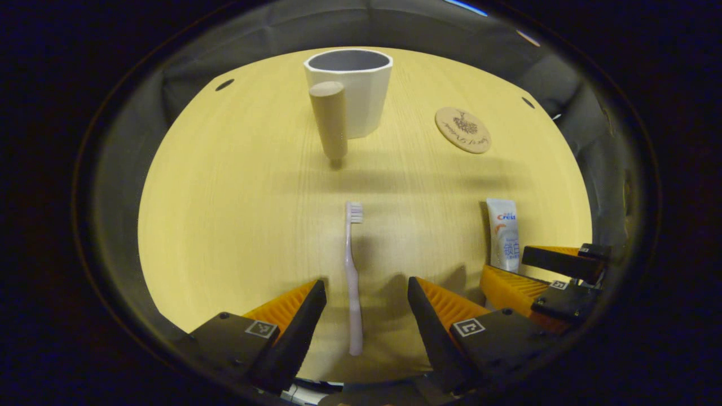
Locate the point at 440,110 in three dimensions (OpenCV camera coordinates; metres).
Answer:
(0.124, -0.176, 0.226)

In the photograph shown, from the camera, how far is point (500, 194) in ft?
0.642

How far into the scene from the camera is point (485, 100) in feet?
0.873

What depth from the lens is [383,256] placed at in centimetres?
16.7

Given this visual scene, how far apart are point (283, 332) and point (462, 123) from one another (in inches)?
13.49

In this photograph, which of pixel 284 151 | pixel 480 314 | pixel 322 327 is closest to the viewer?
pixel 480 314

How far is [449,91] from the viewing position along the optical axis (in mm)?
256

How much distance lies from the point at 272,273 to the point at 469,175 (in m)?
0.262

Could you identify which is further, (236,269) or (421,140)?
(421,140)

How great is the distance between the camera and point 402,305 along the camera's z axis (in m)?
0.156

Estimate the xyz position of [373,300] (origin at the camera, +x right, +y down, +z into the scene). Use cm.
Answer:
(1.1, 10.3, 15.7)

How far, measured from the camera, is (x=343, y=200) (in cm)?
18.0

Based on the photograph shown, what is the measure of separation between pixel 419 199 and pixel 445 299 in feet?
0.386

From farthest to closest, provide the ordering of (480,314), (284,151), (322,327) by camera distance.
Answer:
1. (284,151)
2. (322,327)
3. (480,314)

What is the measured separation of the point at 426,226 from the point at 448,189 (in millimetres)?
59

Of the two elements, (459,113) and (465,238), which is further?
(459,113)

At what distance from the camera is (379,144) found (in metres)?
0.201

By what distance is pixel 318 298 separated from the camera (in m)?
0.128

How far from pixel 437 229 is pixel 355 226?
86 millimetres

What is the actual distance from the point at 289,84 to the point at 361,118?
0.224 meters

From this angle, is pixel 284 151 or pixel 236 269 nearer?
pixel 236 269

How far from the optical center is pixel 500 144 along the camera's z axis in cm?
22.6

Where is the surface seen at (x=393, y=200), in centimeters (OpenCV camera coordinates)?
(3.3, -0.9, 18.3)
